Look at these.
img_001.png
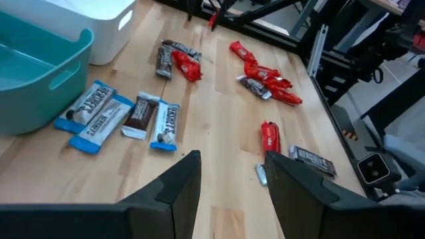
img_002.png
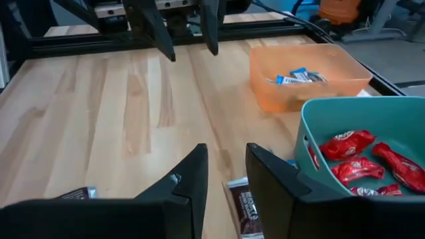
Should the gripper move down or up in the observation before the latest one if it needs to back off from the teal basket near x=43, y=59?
down
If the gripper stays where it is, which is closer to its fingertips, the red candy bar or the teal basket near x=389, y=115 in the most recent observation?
red candy bar
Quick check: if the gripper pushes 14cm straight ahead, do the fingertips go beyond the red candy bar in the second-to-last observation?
No
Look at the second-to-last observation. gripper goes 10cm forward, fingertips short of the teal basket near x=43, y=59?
Yes
